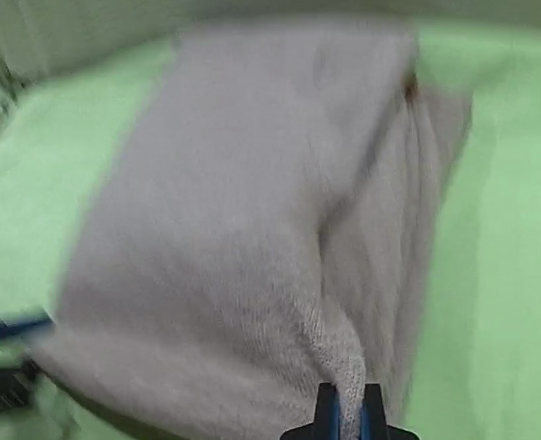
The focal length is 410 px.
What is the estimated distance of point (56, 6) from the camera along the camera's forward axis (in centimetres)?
38.2

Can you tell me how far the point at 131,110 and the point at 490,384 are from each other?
0.357m

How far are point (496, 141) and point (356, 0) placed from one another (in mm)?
157

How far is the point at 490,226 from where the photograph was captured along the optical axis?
187 mm

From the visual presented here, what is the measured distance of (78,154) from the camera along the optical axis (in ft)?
1.208

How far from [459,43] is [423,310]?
19.5 cm

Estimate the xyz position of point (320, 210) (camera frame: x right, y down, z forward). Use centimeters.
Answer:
(2.1, -0.4, 17.2)

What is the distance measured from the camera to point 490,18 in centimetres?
24.6

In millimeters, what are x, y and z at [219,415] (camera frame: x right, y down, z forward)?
(-21, 70, 138)

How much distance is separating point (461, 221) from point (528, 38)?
0.167 metres

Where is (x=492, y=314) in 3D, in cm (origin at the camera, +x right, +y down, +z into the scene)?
(10.0, 4.1, 16.2)

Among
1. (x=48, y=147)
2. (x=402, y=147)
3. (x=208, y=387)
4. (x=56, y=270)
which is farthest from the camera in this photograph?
(x=48, y=147)

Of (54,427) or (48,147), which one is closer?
(54,427)

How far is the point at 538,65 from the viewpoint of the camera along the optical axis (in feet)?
0.721

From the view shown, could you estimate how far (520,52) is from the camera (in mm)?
230

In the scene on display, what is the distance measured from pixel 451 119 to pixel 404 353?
0.143 metres

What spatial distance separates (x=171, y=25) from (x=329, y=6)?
0.517ft

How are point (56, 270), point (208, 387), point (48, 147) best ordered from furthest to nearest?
point (48, 147), point (56, 270), point (208, 387)

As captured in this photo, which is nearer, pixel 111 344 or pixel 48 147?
pixel 111 344

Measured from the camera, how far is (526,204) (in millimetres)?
187

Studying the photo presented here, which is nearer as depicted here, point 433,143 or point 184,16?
point 433,143

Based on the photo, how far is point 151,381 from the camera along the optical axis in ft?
0.510

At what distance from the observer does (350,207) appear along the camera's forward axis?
18.0 centimetres
